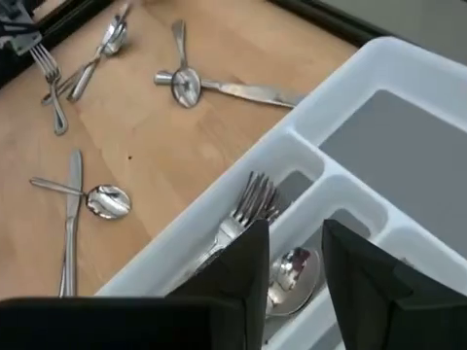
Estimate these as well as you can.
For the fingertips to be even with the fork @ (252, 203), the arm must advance 145 millimeters.
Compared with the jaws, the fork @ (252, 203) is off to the left.
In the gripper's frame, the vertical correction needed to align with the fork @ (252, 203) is 58 millimeters down.
